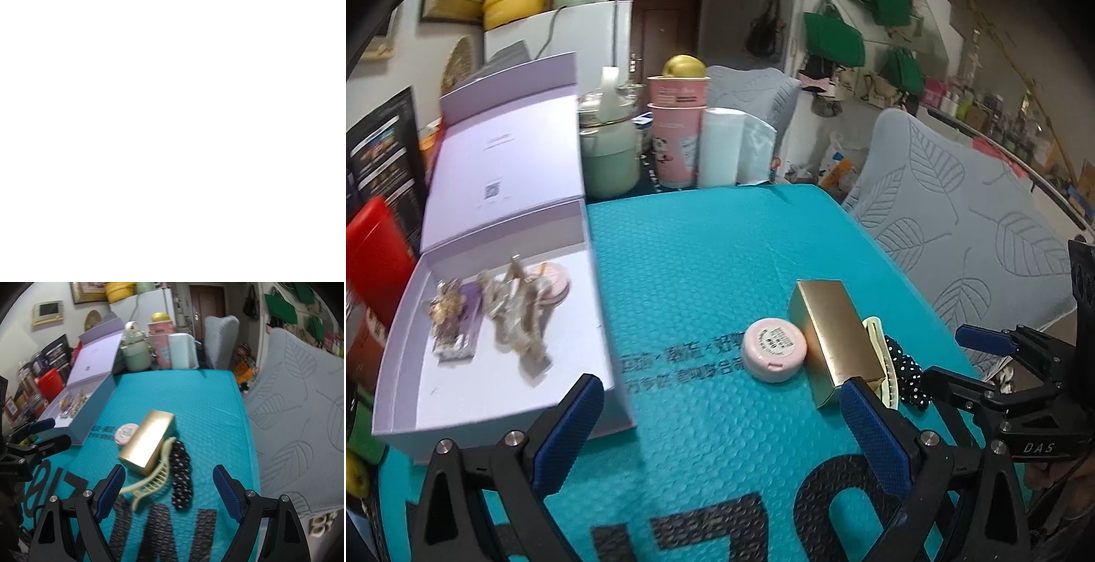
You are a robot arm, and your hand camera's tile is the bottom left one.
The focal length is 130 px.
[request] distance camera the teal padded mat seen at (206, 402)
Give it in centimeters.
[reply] The distance between the lens and the teal padded mat seen at (206, 402) is 26.6cm.
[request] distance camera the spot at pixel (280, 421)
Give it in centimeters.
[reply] The distance between the lens and the spot at pixel (280, 421) is 20.5cm.
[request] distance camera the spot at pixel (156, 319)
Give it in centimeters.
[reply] The distance between the lens and the spot at pixel (156, 319) is 29.7cm.
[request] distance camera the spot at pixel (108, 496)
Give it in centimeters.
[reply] The distance between the lens and the spot at pixel (108, 496) is 7.3cm.
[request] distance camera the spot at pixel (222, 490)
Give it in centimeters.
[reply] The distance between the lens and the spot at pixel (222, 490) is 9.0cm.
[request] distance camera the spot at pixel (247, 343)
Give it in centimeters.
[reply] The distance between the lens and the spot at pixel (247, 343) is 163.1cm.
